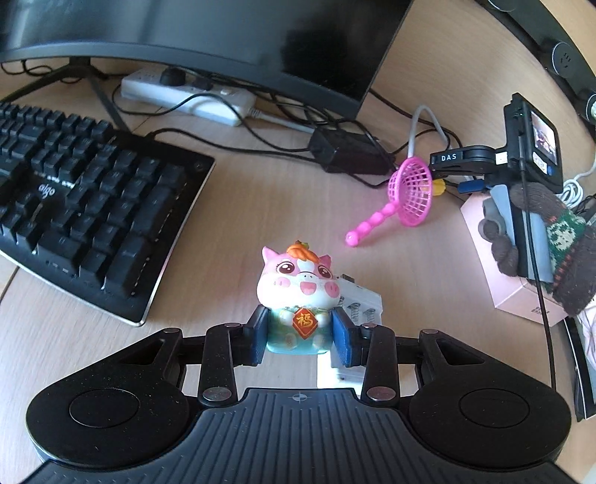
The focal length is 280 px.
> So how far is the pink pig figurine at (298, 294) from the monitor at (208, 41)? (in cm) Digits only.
20.4
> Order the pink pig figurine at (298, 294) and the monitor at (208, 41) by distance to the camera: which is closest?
pink pig figurine
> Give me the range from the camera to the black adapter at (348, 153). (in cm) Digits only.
31.9
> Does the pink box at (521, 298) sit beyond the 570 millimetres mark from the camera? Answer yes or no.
No.
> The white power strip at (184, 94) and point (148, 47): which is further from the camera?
white power strip at (184, 94)
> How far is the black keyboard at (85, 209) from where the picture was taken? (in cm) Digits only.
13.8
